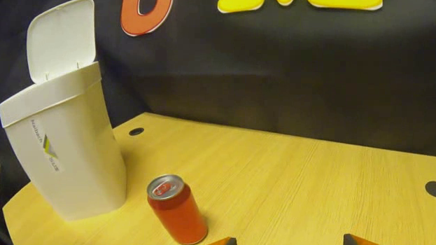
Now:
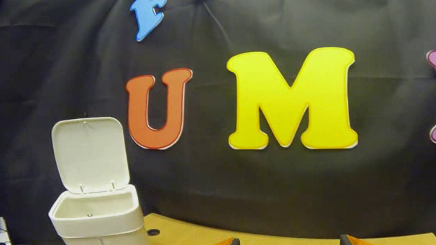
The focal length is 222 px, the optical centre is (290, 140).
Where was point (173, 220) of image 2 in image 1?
[162, 116]
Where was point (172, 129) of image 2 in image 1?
[161, 9]
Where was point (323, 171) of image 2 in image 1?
[334, 41]
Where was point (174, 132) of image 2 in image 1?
[162, 12]
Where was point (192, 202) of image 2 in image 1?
[178, 91]
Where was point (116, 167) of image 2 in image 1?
[83, 47]
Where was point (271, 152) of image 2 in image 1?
[267, 14]
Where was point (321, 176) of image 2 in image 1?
[331, 47]
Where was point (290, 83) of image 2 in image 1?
out of view
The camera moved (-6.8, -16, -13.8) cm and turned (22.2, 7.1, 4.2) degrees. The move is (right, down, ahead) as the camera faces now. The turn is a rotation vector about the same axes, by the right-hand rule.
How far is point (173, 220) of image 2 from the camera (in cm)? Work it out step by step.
In image 1: (162, 116)
Lens distortion: too large to triangulate
Depth ≈ 76.8 cm
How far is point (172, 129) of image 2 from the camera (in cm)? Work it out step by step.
In image 1: (161, 9)
Lens distortion: too large to triangulate
Depth ≈ 66.9 cm
